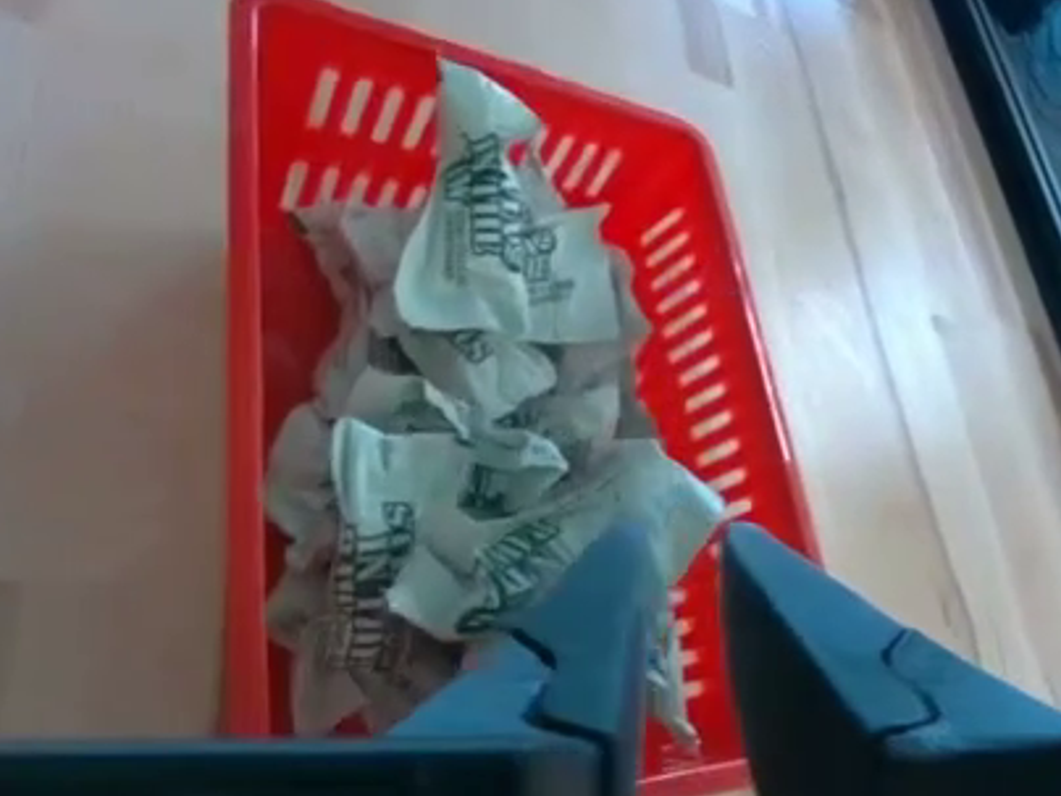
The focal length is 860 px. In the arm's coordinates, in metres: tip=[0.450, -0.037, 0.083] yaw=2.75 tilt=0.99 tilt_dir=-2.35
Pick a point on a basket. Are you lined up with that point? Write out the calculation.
Basket: at (710, 266)
Going straight down, the gripper lands at: (451, 709)
Offset right in the image ≈ 0.037 m
Offset up in the image ≈ 0.097 m
Image right, in the arm's axes = (cos(yaw), sin(yaw)) = (cos(2.75), sin(2.75)) = (-0.924, 0.382)
Image up, in the arm's axes = (-sin(yaw), cos(yaw)) = (-0.382, -0.924)
Move = offset right · image right + offset up · image up = 0.037 · (-0.924, 0.382) + 0.097 · (-0.382, -0.924) = (-0.071, -0.075) m
Goal = tip + move = (0.450, -0.037) + (-0.071, -0.075) = (0.379, -0.112) m
Distance to move = √((-0.071)² + (-0.075)²) = 0.103 m
Lined up (within 0.02 m)? 0.103 ≥ 0.02, so no
